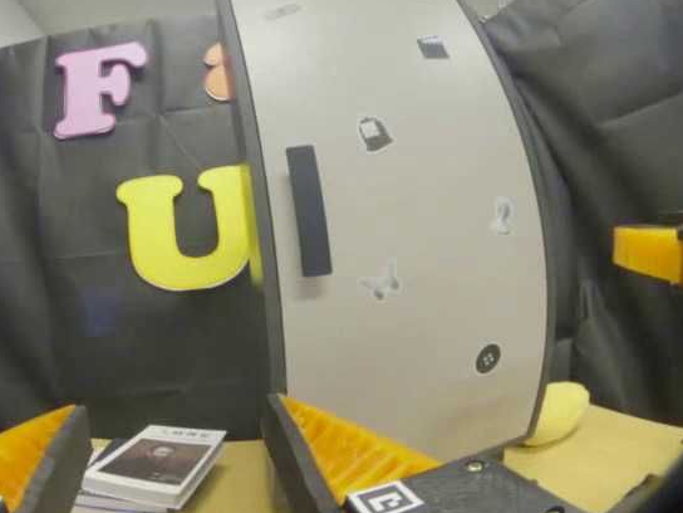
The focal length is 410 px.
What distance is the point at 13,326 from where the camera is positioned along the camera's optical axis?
2.456ft

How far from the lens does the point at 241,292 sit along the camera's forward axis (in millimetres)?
955

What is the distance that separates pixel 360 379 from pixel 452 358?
0.115 m

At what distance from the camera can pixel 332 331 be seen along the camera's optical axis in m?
0.437

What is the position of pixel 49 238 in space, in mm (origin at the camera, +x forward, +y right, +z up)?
(813, -725, 38)

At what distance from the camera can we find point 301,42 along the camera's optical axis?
45.3cm

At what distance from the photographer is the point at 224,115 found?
3.243 feet

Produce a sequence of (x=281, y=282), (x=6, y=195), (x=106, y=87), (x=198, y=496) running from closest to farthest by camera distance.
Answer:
(x=281, y=282), (x=198, y=496), (x=6, y=195), (x=106, y=87)

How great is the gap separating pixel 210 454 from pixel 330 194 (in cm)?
55.9

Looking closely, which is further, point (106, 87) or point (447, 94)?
point (106, 87)

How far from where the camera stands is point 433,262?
1.511ft

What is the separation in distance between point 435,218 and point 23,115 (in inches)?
44.21

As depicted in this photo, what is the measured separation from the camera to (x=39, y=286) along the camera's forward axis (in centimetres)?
79.5

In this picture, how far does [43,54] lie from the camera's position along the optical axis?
0.840 metres

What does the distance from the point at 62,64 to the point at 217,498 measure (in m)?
1.372

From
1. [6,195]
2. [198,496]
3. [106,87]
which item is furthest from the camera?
[106,87]

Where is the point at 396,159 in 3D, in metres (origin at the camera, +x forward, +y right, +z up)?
(0.461, 0.070, 0.124)

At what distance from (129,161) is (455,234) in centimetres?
84.7

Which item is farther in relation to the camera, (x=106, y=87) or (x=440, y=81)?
(x=106, y=87)

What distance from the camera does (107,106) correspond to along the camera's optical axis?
0.907 metres

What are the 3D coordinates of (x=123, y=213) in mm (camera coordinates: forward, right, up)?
(882, -537, 119)

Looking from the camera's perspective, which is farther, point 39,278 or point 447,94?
point 39,278

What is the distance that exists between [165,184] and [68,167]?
0.940ft
